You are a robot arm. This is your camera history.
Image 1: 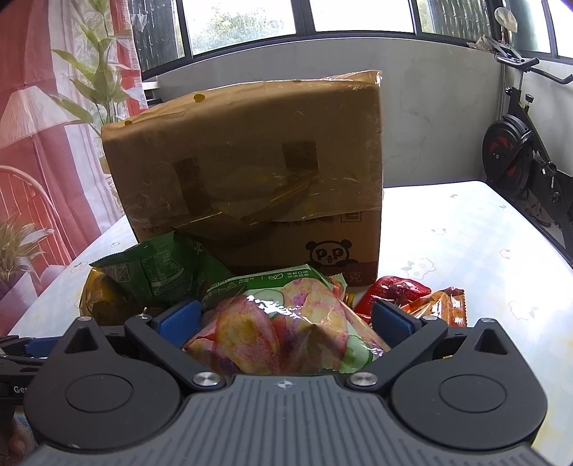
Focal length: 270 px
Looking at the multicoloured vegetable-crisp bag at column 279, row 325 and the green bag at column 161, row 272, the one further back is the green bag.
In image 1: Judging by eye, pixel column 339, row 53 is 1220 millimeters from the camera.
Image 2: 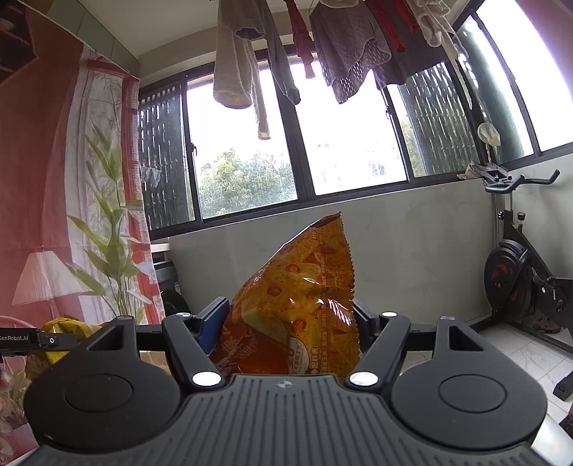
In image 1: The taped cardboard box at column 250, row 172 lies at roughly 236 millimeters from the camera.
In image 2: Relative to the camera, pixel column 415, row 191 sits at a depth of 1544 millimeters.
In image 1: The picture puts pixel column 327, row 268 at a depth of 286 millimeters.
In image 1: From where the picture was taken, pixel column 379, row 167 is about 220 millimeters away.
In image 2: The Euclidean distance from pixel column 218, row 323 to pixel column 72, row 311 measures 698 millimeters.
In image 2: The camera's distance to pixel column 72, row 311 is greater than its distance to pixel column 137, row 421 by 485 millimeters.
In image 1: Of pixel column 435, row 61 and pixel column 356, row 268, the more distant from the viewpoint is pixel column 435, row 61.
